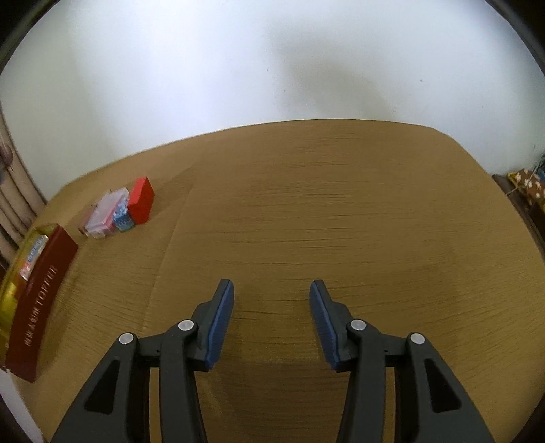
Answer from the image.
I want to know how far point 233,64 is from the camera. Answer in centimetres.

28.8

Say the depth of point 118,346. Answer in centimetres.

6.1

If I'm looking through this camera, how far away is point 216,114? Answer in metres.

0.367

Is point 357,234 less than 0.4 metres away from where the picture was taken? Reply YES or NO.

YES

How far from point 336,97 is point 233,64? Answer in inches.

7.8

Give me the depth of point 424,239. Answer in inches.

7.2

